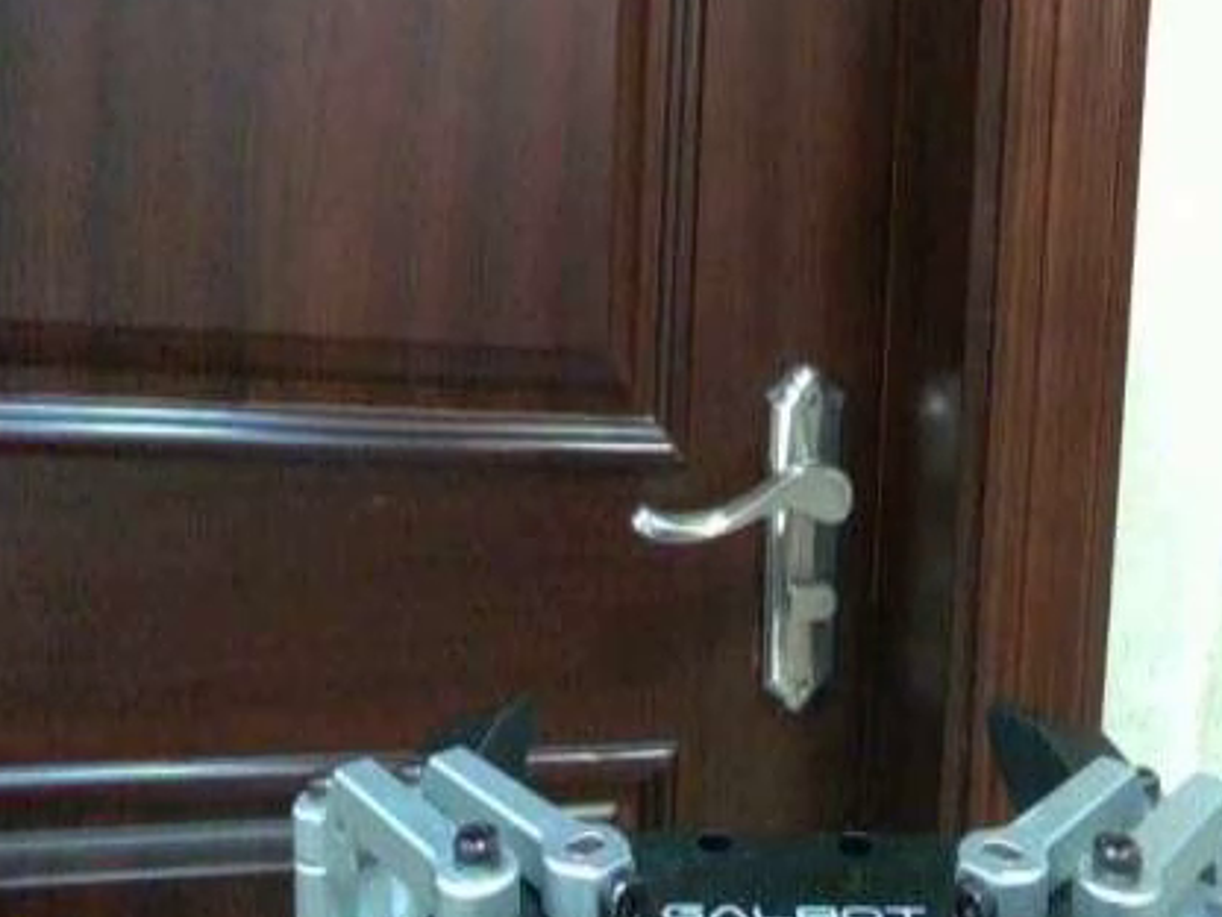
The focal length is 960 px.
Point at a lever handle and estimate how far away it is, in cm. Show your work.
Pixel: (815, 492)
Endpoints: (632, 521), (850, 489)
Apparent size = sqrt((850 - 632)^2 + (521 - 489)^2) = 220 px
True size ≈ 11.2 cm
Depth = focal length * true size / apparent size = 960 * 11.2 / 220 = 48.9 cm
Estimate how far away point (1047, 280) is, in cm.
43.5
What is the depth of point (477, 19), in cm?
47.6
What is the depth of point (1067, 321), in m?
0.436
